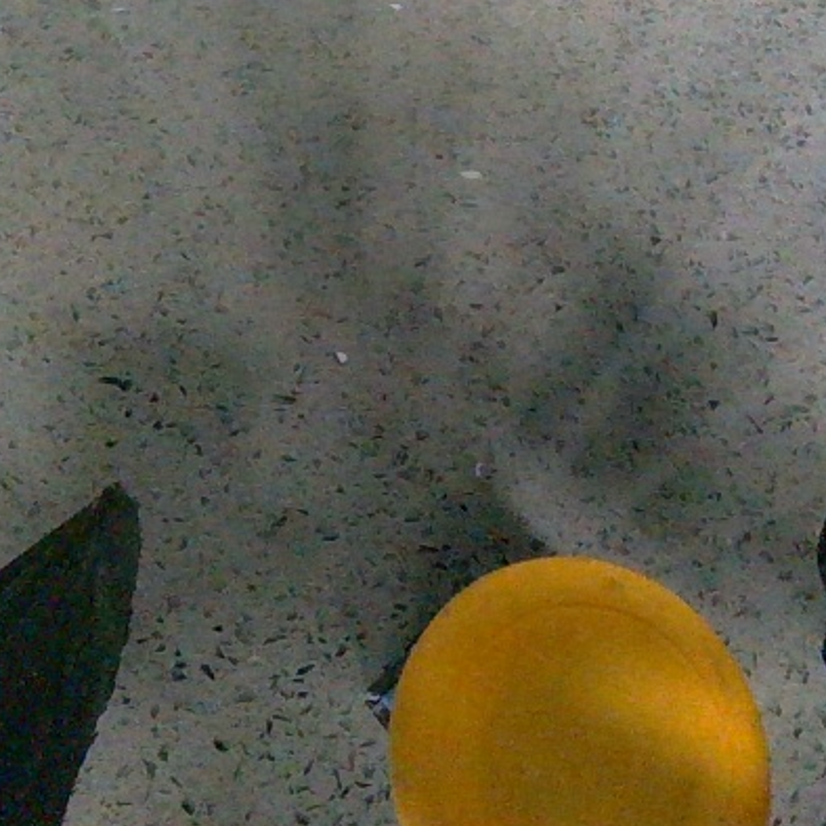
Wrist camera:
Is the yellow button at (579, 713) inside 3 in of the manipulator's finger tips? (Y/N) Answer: Y
